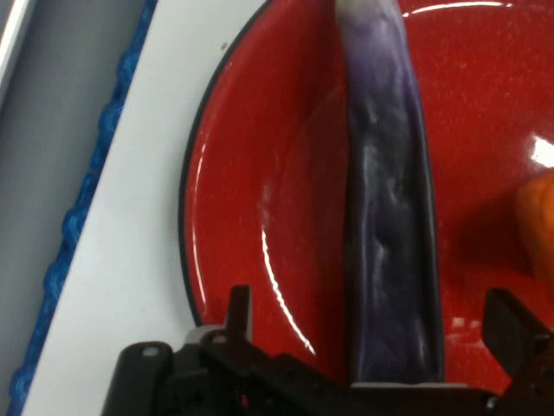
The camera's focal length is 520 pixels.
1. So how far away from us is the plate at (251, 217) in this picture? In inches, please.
Approximately 9 inches
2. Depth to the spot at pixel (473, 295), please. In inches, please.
Approximately 9 inches
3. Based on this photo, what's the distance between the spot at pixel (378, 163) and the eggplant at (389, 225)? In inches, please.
Approximately 1 inch
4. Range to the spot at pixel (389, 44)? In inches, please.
Approximately 8 inches
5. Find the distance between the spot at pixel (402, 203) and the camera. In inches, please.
Approximately 8 inches
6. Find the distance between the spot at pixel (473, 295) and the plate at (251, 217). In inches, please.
Approximately 4 inches
